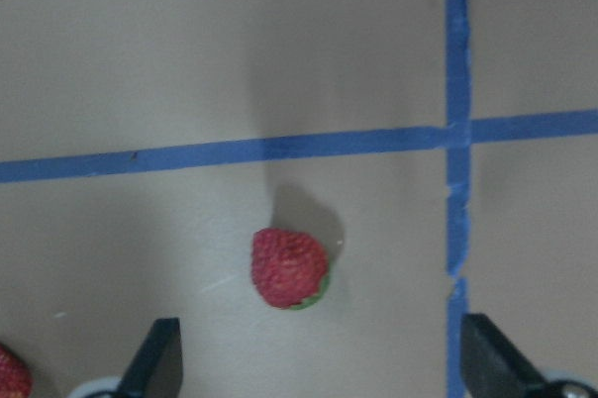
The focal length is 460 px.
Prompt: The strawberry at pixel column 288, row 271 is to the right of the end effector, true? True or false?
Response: false

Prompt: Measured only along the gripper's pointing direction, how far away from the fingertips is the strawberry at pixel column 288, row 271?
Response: Roughly 1.6 cm.

